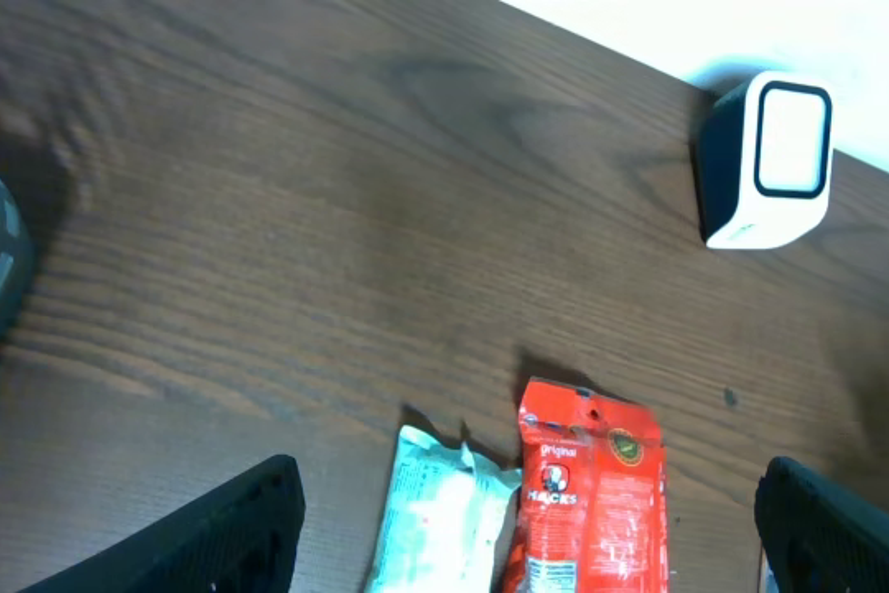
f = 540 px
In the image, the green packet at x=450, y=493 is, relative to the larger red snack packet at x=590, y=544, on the left.
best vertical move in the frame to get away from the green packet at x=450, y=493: up
